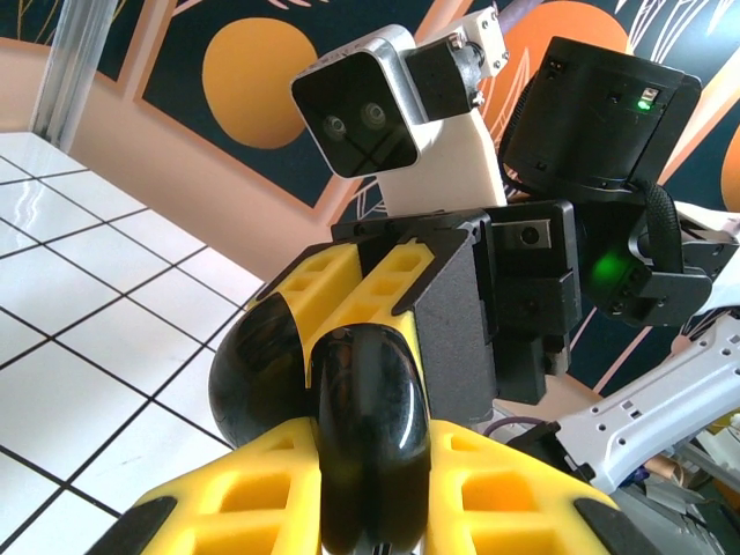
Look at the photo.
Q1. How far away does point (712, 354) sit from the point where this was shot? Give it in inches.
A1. 15.2 in

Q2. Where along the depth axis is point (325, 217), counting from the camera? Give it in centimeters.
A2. 70.5 cm

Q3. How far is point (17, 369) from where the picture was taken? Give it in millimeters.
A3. 353 mm

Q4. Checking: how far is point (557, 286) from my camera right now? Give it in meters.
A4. 0.146 m

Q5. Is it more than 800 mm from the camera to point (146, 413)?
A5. no

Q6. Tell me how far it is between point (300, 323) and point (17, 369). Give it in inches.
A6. 13.5 in

